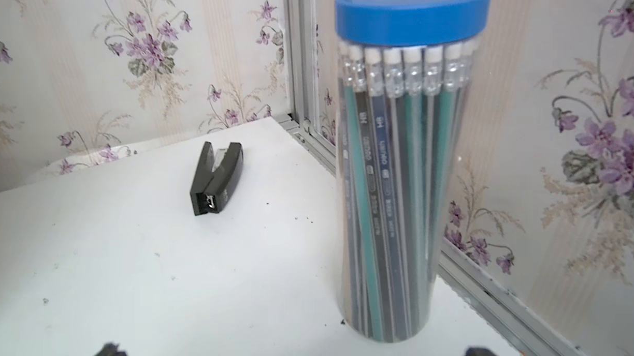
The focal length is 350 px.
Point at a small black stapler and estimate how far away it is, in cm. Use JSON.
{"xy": [216, 180], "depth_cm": 37.7}
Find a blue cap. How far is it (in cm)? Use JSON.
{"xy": [413, 14], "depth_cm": 14.6}
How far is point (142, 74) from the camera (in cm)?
49.1
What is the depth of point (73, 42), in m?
0.439
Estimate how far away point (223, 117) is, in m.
0.574
